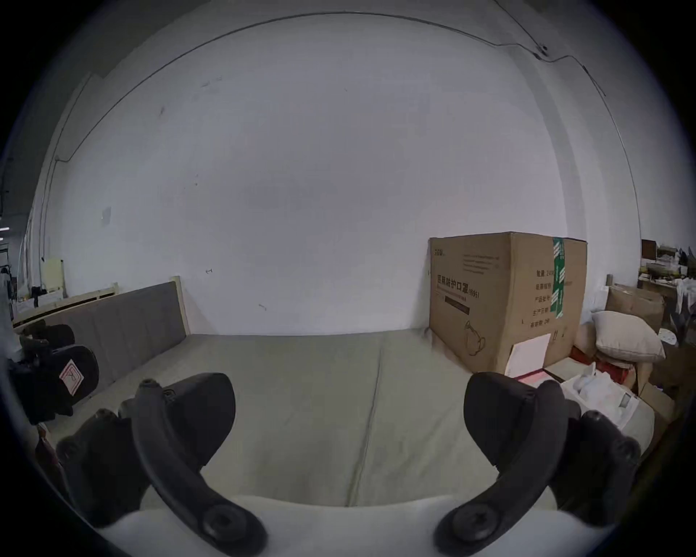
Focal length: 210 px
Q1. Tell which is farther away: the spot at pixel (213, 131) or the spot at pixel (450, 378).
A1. the spot at pixel (213, 131)

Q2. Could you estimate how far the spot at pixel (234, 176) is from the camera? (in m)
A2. 0.958 m

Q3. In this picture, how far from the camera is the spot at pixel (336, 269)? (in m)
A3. 1.052 m

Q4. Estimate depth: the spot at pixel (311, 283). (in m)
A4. 1.058 m

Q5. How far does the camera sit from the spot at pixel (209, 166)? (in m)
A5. 0.937 m

